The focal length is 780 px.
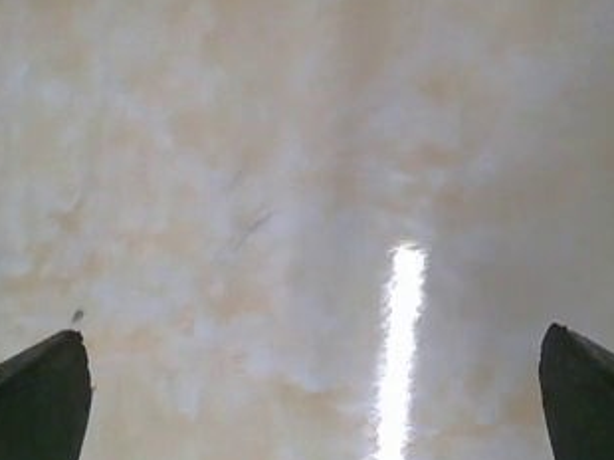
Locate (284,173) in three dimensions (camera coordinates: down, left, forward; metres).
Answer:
(-0.019, 0.007, 0.265)

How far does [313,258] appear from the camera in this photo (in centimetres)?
25.6

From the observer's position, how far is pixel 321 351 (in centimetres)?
25.3

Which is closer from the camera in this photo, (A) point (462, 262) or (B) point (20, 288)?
(A) point (462, 262)

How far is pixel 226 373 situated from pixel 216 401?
0.012 meters

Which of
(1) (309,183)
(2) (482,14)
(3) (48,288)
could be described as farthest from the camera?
(3) (48,288)

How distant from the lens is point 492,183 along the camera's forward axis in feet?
0.719

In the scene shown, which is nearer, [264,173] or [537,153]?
[537,153]

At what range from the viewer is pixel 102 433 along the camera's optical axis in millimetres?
319

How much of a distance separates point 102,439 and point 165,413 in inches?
1.60

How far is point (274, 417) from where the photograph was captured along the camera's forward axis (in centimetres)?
26.5

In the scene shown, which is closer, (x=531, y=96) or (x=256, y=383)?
(x=531, y=96)

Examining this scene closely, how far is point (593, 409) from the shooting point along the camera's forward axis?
0.391 feet

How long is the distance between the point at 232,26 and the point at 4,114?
5.71 inches

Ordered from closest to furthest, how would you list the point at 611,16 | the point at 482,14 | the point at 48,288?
the point at 611,16, the point at 482,14, the point at 48,288

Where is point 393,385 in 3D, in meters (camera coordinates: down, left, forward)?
(0.048, -0.027, 0.237)

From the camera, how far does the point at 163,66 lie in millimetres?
303

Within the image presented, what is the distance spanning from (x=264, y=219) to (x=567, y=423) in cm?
15.6

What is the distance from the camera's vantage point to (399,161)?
0.238 meters

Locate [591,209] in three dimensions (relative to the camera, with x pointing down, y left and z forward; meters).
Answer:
(-0.005, -0.075, 0.202)

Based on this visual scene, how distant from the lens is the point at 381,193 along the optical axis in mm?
241

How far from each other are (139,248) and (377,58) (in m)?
0.125

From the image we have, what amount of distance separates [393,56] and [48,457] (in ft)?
0.529
